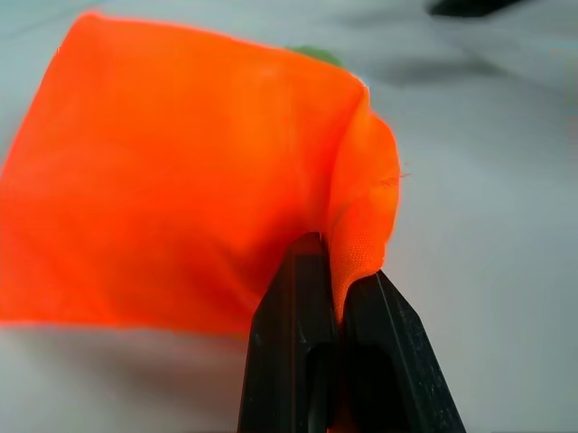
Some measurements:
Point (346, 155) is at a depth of 3.6 in.
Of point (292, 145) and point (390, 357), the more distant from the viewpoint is point (292, 145).
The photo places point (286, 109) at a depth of 4.5 in.
